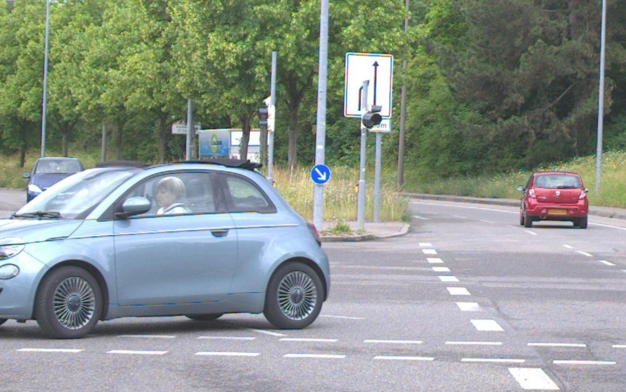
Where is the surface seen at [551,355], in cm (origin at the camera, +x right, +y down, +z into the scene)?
(191, 127, 1670)

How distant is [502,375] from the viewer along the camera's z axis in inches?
595

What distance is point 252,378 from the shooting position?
14.6 meters

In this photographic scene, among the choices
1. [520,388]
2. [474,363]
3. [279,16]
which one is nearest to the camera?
[520,388]

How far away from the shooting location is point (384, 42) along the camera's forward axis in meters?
61.6

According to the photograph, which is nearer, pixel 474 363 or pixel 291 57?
pixel 474 363

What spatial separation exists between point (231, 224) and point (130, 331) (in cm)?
138

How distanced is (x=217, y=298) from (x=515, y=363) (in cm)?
348

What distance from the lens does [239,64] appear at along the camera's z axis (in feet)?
200

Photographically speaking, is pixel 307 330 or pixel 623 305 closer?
pixel 307 330

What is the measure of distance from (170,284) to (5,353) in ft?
7.44

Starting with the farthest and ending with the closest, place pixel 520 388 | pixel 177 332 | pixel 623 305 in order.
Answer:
pixel 623 305
pixel 177 332
pixel 520 388

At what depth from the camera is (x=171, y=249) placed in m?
18.2

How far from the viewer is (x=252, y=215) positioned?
61.8 feet

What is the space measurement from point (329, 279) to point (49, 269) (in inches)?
110

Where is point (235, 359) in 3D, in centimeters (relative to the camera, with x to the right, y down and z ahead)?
(-60, 125, 1622)

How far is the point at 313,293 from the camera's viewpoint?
19.0 meters

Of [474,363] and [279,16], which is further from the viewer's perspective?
[279,16]

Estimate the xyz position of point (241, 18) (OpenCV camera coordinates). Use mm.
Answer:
(-2095, -5166, 61624)

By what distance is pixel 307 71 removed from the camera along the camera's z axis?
63.9m

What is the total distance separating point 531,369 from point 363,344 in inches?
102

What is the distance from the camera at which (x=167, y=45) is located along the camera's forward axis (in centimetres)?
7827

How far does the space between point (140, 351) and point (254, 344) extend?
1.21 metres
